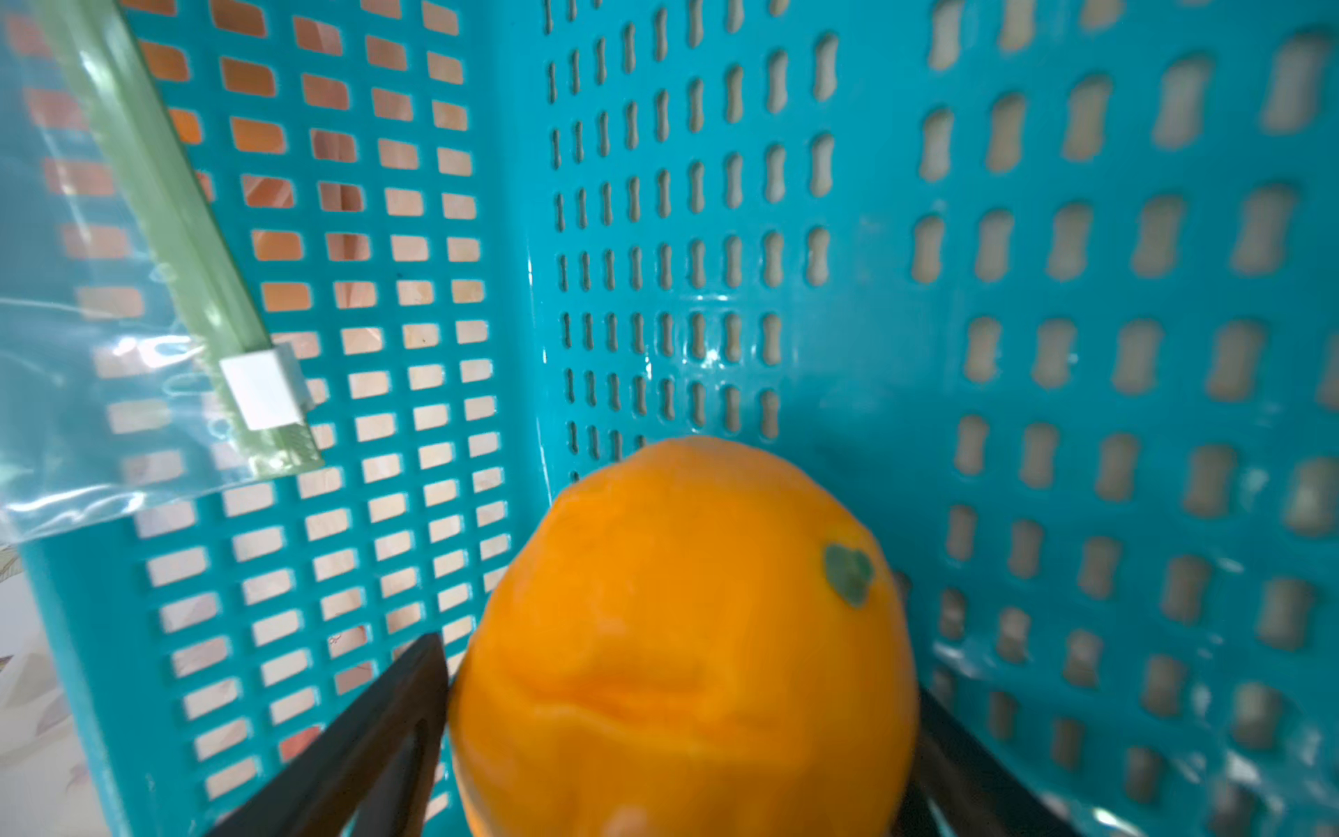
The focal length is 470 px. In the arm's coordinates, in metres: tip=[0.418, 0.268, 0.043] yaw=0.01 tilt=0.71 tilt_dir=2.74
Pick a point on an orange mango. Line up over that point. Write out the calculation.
Orange mango: at (681, 616)
Spot straight below the gripper: (657, 668)
Offset right in the image ≈ 0.019 m
Offset up in the image ≈ 0.030 m
Image right, in the arm's axes = (cos(yaw), sin(yaw)) = (cos(0.01), sin(0.01)) = (1.000, 0.010)
Image up, in the arm's axes = (-sin(yaw), cos(yaw)) = (-0.010, 1.000)
Move = offset right × image right + offset up × image up = 0.019 × (1.000, 0.010) + 0.030 × (-0.010, 1.000) = (0.019, 0.030) m
Target = tip + move = (0.418, 0.268) + (0.019, 0.030) = (0.437, 0.298) m
Length of the move = √(0.019² + 0.030²) = 0.036 m
Already lined up (within 0.02 m)? 0.036 ≥ 0.02, so no
